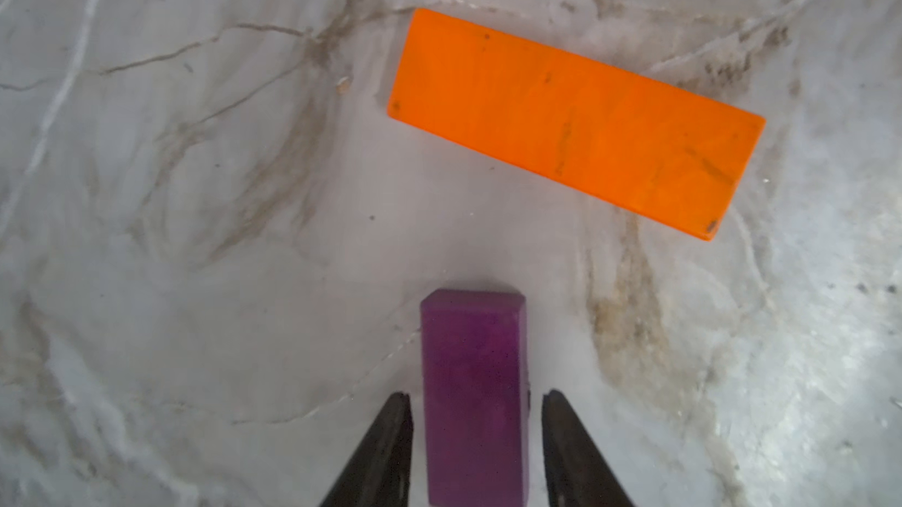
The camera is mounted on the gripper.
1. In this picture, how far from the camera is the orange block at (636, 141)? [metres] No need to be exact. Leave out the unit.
0.08
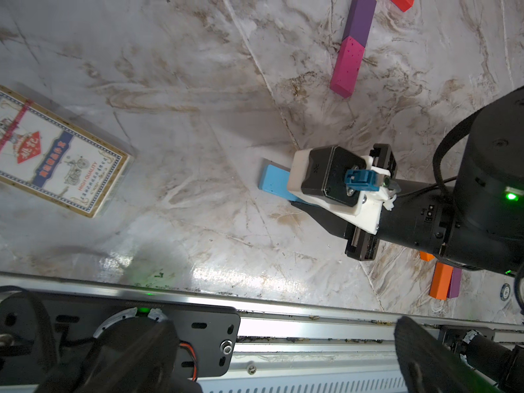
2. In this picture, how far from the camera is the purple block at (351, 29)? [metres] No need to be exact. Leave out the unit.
0.28
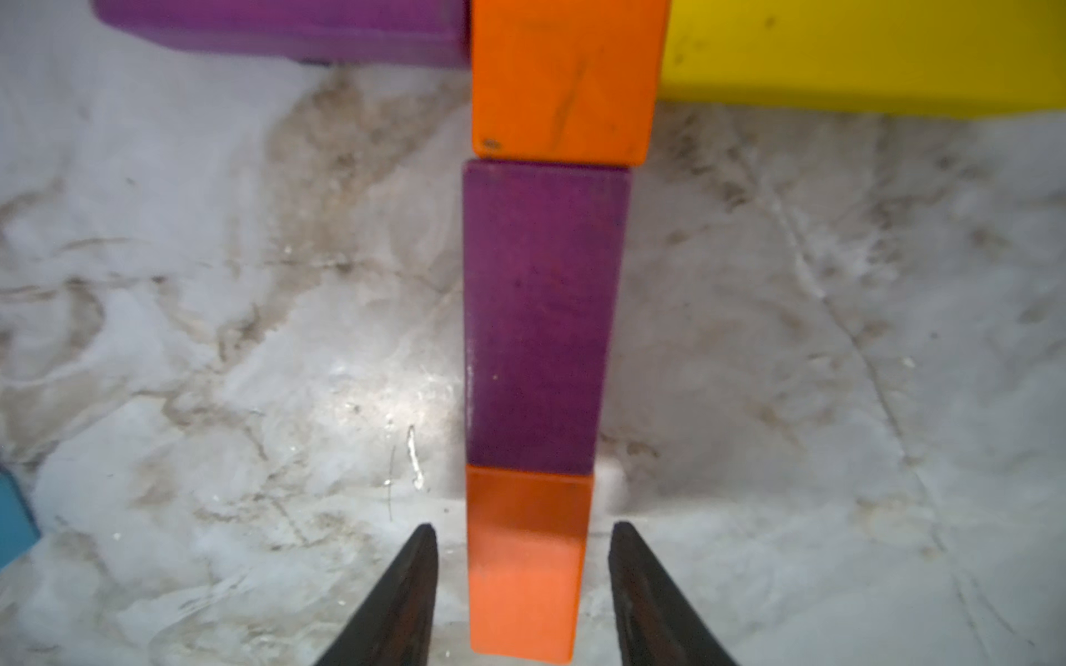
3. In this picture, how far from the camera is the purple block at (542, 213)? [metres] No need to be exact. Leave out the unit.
0.06
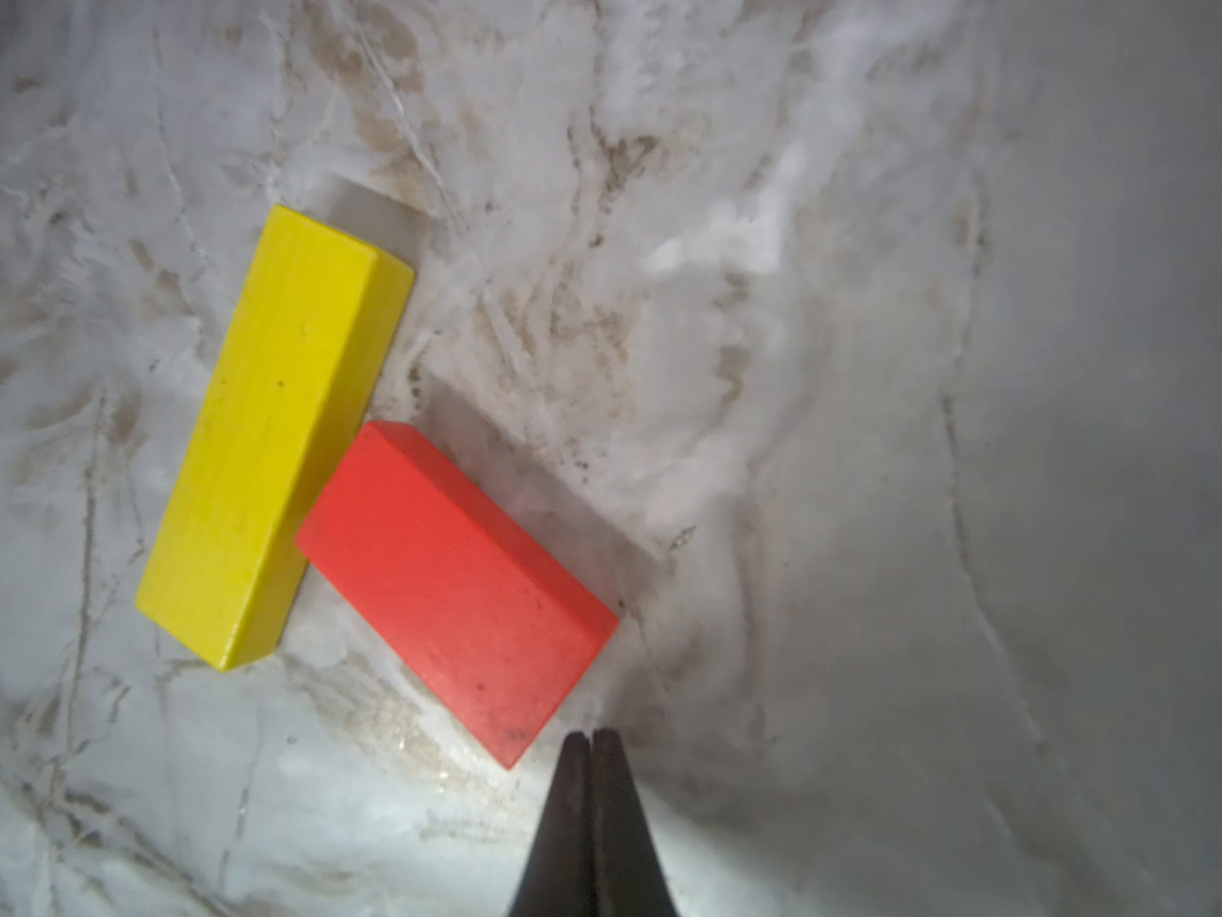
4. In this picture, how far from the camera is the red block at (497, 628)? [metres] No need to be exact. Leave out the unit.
0.09
